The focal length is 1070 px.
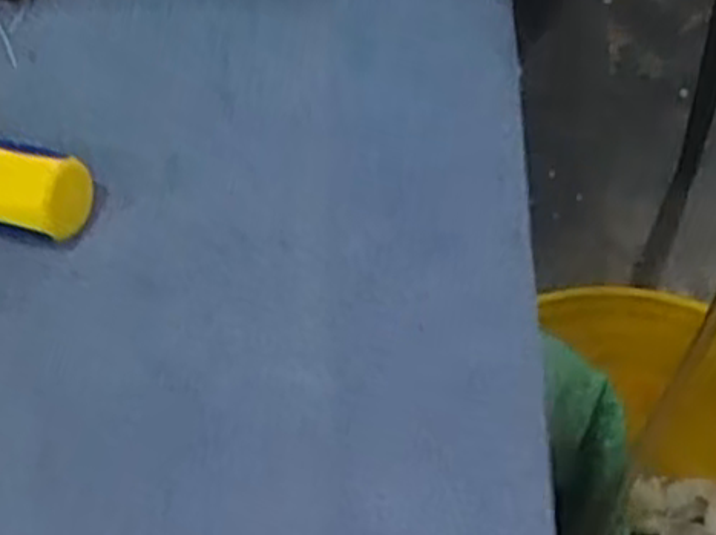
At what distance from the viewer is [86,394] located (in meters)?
0.293

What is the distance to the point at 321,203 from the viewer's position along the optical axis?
31.4cm

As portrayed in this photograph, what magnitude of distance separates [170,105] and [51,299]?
7.8 centimetres

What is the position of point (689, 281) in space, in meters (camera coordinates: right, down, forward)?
(0.404, 0.017, 1.294)

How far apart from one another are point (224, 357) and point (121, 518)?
0.160 ft

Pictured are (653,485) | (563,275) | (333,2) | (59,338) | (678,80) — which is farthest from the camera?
(678,80)

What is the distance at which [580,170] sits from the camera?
132.4 centimetres

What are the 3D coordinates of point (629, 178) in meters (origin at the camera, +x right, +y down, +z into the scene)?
(0.340, -0.111, 1.325)

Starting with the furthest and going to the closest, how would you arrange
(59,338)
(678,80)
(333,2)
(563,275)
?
(678,80) > (563,275) > (333,2) > (59,338)

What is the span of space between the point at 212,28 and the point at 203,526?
7.34 inches

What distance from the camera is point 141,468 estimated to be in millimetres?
280

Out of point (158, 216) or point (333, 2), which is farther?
point (333, 2)

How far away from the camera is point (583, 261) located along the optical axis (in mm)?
1261

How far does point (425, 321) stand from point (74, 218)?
0.366 feet

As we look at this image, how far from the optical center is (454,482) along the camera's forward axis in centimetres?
27.3

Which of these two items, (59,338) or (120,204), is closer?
(59,338)

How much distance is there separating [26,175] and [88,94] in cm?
6.6

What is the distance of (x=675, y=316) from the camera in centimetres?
76.2

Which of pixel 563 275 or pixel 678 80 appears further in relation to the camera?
pixel 678 80

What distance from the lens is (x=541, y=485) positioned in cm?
27.5

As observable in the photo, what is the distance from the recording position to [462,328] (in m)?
0.295

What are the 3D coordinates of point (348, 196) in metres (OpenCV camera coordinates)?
(-0.003, -0.021, 0.315)

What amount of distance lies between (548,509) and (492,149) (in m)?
0.117
